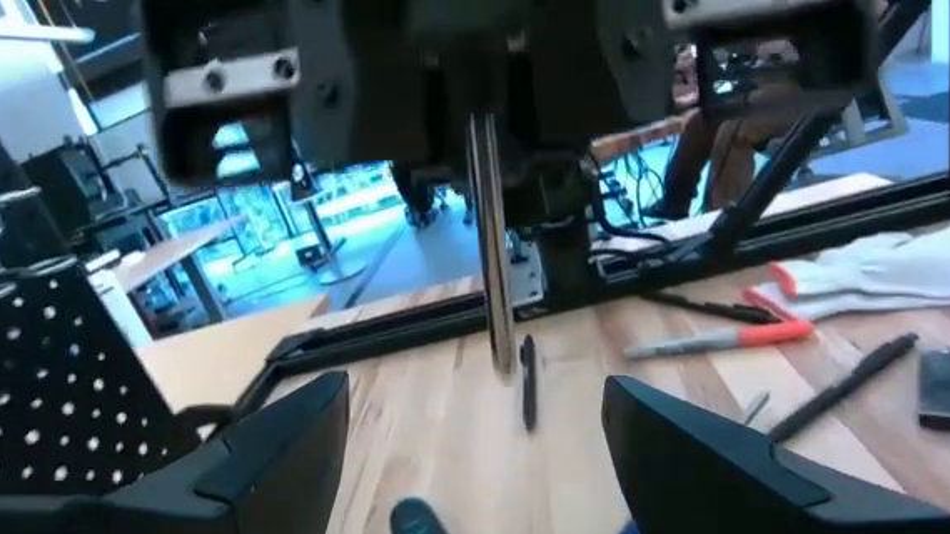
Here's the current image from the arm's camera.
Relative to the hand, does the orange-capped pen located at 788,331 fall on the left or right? right
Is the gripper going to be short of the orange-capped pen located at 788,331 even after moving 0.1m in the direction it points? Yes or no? yes
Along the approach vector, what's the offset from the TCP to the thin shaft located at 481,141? 1.5in
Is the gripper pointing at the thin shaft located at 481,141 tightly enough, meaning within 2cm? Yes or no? no
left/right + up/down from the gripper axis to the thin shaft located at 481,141 0.1in to the right / 1.9in up
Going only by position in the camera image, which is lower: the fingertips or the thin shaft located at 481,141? the fingertips
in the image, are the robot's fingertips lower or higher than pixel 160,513 higher
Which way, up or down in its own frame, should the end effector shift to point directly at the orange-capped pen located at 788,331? down
